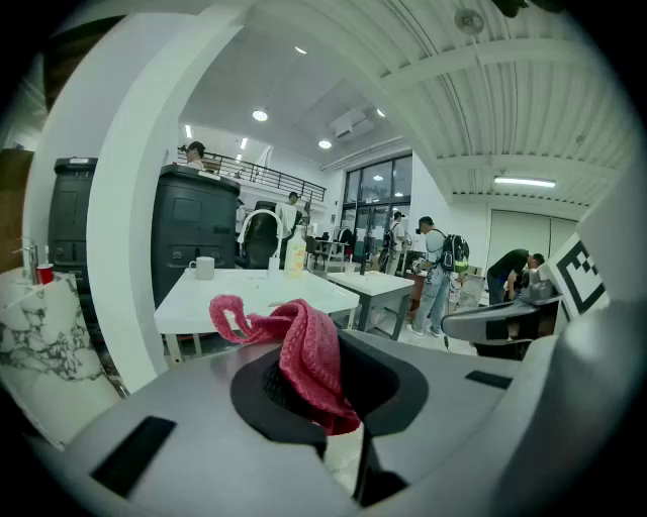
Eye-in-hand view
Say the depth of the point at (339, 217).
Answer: 717.2 centimeters
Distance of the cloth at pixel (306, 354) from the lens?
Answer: 7.3 centimeters
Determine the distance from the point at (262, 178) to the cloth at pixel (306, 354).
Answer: 693.5 centimeters
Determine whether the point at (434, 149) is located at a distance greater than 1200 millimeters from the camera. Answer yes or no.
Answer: yes
